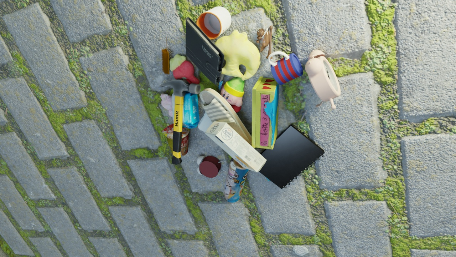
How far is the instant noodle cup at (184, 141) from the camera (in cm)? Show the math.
Edges: (183, 127), (183, 155)
True size ≈ 11.2 cm
Apparent size = 155 − 127 = 28 px
Focal length ≈ 330 px
Depth = focal length × true size ÷ apparent size = 330 × 11.2 ÷ 28 = 132.0 cm
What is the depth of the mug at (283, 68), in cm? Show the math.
Edges: (276, 51), (290, 80)
True size ≈ 10.2 cm
Apparent size = √((290 − 276)² + (80 − 51)²) = 32 px
Depth = focal length × true size ÷ apparent size = 330 × 10.2 ÷ 32 = 105.2 cm
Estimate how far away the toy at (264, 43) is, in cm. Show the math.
Edges: (269, 26), (267, 58)
True size ≈ 10.1 cm
Apparent size = √((269 − 267)² + (58 − 26)²) = 32 px
Depth = focal length × true size ÷ apparent size = 330 × 10.1 ÷ 32 = 104.2 cm
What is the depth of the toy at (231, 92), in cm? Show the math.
Edges: (235, 77), (236, 112)
True size ≈ 12.3 cm
Apparent size = √((236 − 235)² + (112 − 77)²) = 35 px
Depth = focal length × true size ÷ apparent size = 330 × 12.3 ÷ 35 = 116.0 cm
